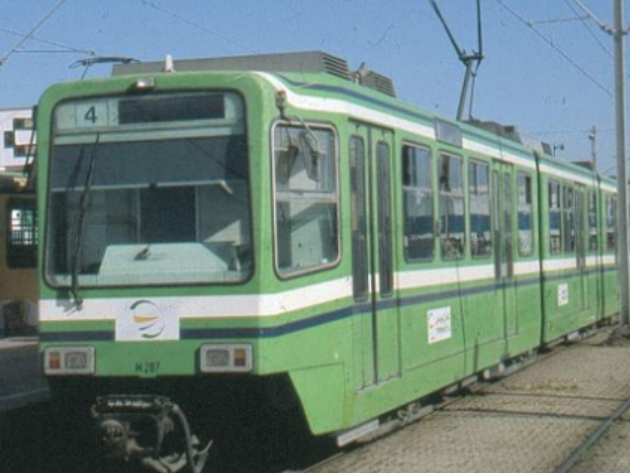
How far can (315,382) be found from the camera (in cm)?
914

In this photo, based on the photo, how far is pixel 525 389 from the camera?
590 inches

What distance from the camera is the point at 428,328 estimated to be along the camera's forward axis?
11521mm

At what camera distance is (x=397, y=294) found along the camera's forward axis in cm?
1065

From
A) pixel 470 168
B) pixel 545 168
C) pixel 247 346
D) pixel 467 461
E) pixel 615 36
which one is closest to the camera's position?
pixel 247 346

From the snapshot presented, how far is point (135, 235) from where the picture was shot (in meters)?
9.08

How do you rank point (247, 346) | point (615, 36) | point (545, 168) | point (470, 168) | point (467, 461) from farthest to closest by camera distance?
1. point (615, 36)
2. point (545, 168)
3. point (470, 168)
4. point (467, 461)
5. point (247, 346)

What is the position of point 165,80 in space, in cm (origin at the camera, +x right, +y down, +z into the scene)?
(-107, -112, 912)

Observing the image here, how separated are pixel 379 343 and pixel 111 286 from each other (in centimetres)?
235

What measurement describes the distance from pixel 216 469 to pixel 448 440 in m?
2.23

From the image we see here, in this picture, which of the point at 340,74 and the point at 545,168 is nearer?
the point at 340,74

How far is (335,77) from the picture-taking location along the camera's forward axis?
9.99 metres

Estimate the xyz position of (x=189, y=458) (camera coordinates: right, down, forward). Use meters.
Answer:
(-0.89, 1.58, 9.07)

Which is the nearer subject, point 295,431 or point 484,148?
point 295,431

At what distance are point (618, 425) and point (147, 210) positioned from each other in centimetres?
553

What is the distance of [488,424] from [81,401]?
14.6ft

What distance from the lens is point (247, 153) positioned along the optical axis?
879 cm

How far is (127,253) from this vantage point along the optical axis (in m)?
9.09

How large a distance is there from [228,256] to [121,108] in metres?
1.38

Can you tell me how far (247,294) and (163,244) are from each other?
75 centimetres

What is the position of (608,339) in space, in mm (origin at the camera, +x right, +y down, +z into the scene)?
(4997, 1748, 21376)

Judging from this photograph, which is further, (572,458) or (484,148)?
(484,148)

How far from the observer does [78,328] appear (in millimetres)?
9174
